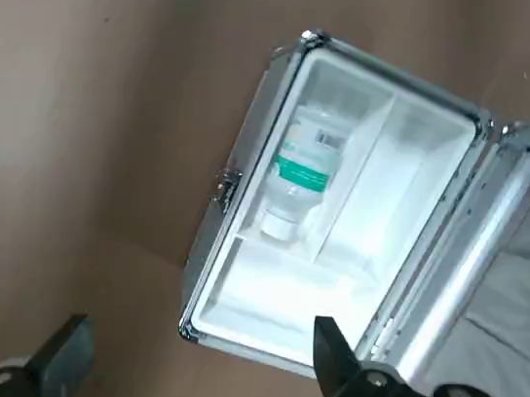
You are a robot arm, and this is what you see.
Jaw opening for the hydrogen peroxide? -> 1.7 inches
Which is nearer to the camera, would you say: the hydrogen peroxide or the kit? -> the hydrogen peroxide
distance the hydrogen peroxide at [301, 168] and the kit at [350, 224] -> 3.6 inches
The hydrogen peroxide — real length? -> 3.8 inches
